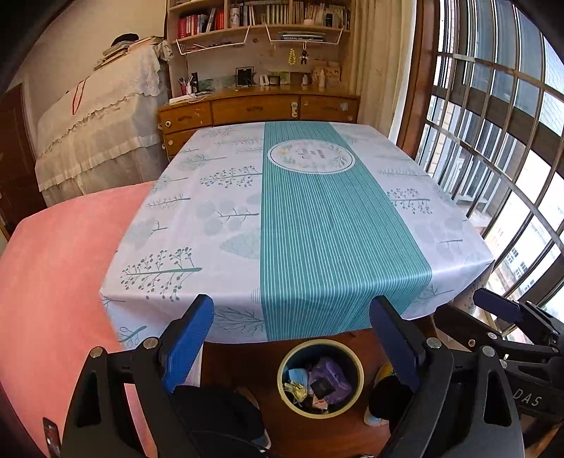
1. What depth would a depth sensor at the camera report for the pale blue scrap at (x=295, y=374)? (in m) A rough figure will do. Leave out the unit.
0.62
2. If you measured from the camera, would the wooden dresser at (x=254, y=109) or point (x=270, y=84) be closer?
wooden dresser at (x=254, y=109)
3. Let me know the depth of the bin at (x=358, y=366). (in m) A rough figure will do. Leave out the unit.
0.53
4. Does the table at (x=212, y=218) fall at a range of less than 0.2 meters from the camera? (Y/N)
N
5. The small black square packet at (x=321, y=387): more than 0.9 meters from the lens or not? (Y/N)
N
6. Measure the pale blue scrap at (x=295, y=374) to the small black square packet at (x=321, y=387), straight line. (in m) A rough figure will do. Leave out the unit.
0.10
7. I'd like the distance from the camera to point (x=205, y=122). (in m) A rough figure will do. Leave out the unit.
1.05
8. If I drew a straight line from the purple bag at (x=333, y=373) to the wooden dresser at (x=254, y=109), how long would it be? (in m) A rough figure will do. Leave out the unit.
1.28
